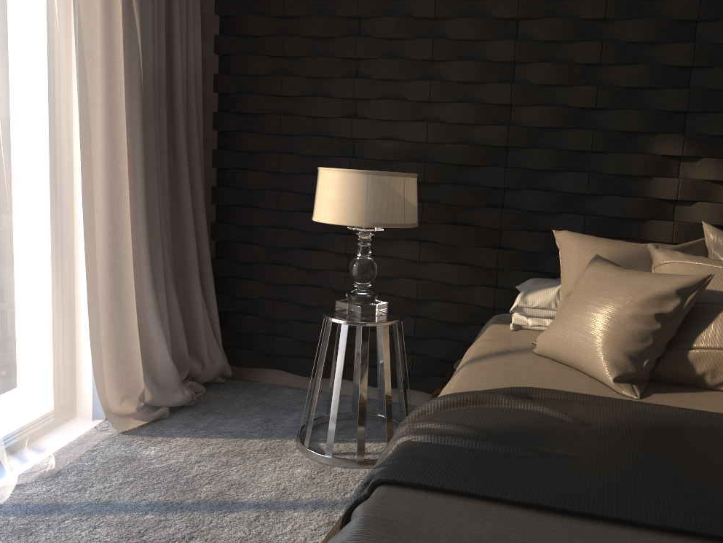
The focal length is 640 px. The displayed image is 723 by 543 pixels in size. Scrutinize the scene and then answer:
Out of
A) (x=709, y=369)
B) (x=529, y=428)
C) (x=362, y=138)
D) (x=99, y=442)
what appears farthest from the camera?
(x=362, y=138)

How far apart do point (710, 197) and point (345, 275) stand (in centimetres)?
182

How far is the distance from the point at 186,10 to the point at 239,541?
256 cm

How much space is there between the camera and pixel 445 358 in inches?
129

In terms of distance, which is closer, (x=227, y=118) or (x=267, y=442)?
(x=267, y=442)

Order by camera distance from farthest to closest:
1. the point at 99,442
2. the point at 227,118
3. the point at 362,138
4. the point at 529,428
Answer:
the point at 227,118 > the point at 362,138 > the point at 99,442 > the point at 529,428

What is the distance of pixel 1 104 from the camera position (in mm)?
2312

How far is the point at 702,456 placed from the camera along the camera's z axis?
1.42 meters

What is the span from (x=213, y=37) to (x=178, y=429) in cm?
207

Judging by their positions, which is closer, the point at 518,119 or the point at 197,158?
the point at 518,119

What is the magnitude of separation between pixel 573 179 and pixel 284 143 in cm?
152

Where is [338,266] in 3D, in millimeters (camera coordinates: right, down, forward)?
(-121, -28, 3449)

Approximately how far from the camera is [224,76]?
3.50m

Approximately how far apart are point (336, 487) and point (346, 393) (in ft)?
3.47

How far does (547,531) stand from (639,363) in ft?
2.90

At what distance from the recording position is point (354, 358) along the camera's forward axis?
346 cm

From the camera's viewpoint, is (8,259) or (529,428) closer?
(529,428)

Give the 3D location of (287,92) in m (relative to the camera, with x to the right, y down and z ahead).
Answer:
(-0.38, -0.93, 3.38)

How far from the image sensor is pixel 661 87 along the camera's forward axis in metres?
2.77

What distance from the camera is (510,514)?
4.13ft

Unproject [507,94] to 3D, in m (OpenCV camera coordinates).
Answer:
(0.70, -0.85, 3.00)

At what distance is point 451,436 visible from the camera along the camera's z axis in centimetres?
153

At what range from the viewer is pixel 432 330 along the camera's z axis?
3296 mm
